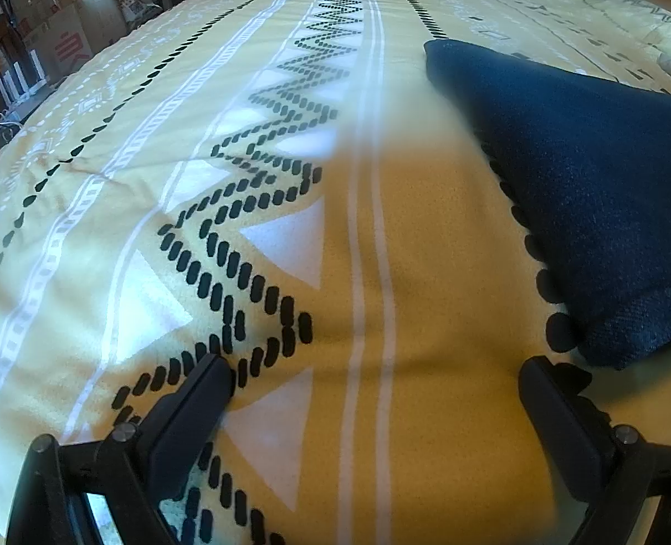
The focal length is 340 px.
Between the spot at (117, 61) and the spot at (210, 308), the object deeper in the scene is the spot at (117, 61).
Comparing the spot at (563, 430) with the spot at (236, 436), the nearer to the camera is the spot at (563, 430).
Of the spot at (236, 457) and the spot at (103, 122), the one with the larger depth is the spot at (103, 122).
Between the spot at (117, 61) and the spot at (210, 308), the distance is 52.2 centimetres.
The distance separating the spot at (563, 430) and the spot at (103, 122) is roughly 35.9 centimetres.
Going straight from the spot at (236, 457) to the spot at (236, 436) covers 0.6 centimetres.
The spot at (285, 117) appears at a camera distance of 18.6 centimetres.
